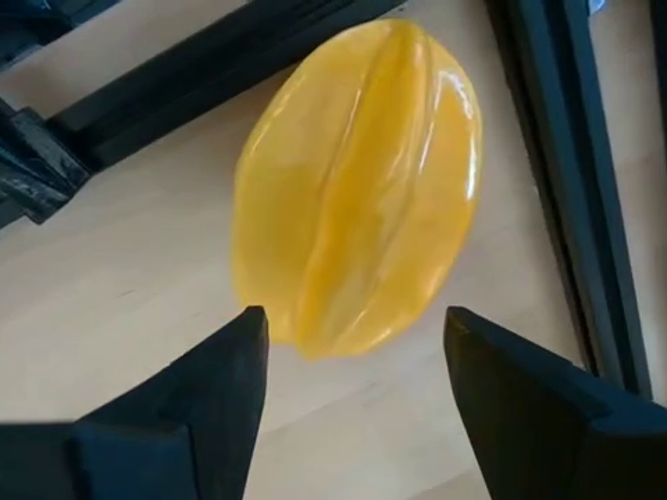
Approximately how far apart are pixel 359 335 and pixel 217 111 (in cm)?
8.8

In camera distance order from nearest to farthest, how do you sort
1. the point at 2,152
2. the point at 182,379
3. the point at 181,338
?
the point at 182,379
the point at 2,152
the point at 181,338

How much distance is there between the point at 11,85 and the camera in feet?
0.440

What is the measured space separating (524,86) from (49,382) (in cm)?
22.4

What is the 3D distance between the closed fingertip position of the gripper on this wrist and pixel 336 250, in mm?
22

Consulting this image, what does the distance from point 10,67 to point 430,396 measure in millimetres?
219

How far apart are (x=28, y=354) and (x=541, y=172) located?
0.723 feet

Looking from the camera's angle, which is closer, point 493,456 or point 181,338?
point 493,456

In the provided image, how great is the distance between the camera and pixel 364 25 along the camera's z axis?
117mm

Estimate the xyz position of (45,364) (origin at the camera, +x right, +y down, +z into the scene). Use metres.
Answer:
(-0.121, 0.048, 0.182)

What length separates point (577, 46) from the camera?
0.148m

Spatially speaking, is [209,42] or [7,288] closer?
[209,42]

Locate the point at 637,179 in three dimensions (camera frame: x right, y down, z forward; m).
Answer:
(0.126, -0.029, 0.189)

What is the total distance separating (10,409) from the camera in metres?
0.189

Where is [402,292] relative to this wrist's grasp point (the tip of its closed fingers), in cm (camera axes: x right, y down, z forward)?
(1.4, -0.5, 2.7)

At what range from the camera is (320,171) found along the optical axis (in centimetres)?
11.9

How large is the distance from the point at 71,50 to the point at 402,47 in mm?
101

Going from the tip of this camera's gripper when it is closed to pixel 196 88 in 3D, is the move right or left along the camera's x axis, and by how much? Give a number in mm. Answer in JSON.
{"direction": "left", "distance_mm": 46}

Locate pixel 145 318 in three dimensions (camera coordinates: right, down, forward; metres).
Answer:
(-0.077, 0.028, 0.180)

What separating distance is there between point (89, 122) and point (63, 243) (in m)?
0.057

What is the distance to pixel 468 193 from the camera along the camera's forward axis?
13.1 centimetres

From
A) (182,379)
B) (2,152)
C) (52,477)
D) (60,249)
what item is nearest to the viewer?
(52,477)

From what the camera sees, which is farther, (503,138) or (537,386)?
(503,138)

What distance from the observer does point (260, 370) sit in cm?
8.9

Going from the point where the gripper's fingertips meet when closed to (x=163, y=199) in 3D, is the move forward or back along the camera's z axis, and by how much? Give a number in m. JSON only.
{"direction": "forward", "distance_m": 0.050}

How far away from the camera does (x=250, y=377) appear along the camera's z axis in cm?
8.2

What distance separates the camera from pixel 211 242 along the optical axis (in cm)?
17.0
